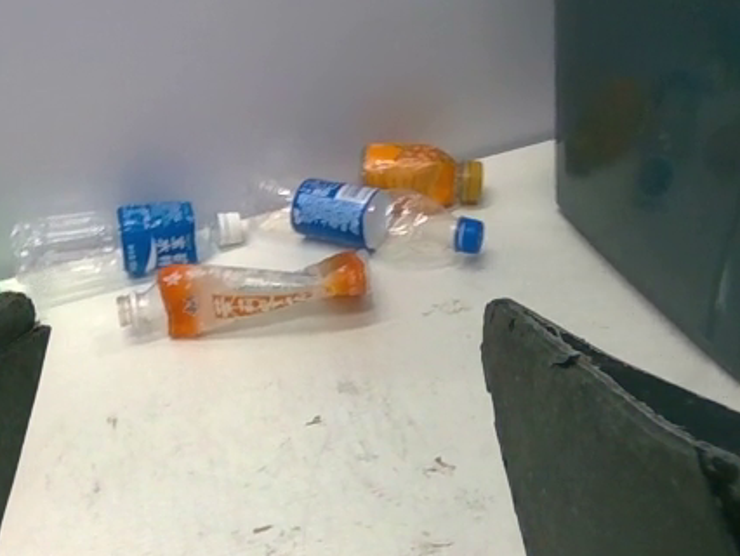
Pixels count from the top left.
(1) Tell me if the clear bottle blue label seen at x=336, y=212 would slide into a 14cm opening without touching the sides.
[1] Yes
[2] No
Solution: 1
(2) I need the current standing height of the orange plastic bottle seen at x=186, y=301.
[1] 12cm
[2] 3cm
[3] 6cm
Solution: 3
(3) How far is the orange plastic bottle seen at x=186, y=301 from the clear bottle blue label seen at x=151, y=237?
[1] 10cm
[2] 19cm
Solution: 1
